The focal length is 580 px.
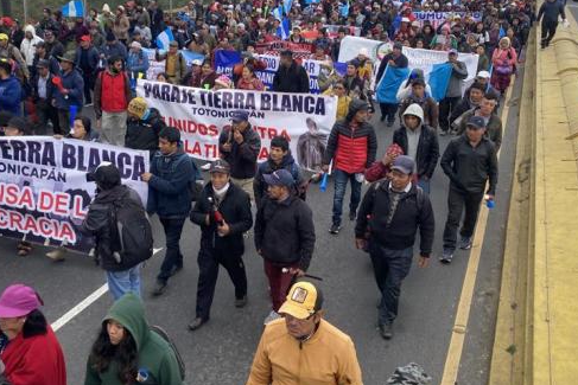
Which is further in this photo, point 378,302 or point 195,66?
point 195,66

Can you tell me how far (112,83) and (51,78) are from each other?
3.81 feet

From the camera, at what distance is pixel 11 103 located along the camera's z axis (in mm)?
8414

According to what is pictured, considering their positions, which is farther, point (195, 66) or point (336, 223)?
point (195, 66)

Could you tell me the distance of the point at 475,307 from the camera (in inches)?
240

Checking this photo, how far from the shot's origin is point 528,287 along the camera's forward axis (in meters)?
6.02

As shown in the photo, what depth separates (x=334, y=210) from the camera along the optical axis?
7452 millimetres

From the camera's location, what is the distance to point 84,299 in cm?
571

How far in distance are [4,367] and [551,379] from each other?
3725 millimetres

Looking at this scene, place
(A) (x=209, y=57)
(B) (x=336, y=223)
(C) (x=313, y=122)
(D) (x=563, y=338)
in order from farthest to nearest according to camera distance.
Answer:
(A) (x=209, y=57)
(C) (x=313, y=122)
(B) (x=336, y=223)
(D) (x=563, y=338)

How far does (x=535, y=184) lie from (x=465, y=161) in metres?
2.48

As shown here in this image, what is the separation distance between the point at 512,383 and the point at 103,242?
11.4 feet

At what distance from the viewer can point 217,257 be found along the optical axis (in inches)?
210

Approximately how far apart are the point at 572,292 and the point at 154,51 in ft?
33.5

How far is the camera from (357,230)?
5.61 metres

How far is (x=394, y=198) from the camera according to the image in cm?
524

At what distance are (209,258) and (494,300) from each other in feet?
10.1

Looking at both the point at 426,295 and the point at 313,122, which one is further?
the point at 313,122

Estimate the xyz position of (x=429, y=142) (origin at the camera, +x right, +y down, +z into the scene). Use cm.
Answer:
(165, -60, 695)

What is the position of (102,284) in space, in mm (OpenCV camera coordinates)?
(-1954, 970, 5980)

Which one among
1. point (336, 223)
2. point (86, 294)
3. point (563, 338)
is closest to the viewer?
point (563, 338)

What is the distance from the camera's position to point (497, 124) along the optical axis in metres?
7.42

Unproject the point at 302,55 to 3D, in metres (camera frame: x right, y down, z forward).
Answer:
(0.30, -3.22, 13.40)
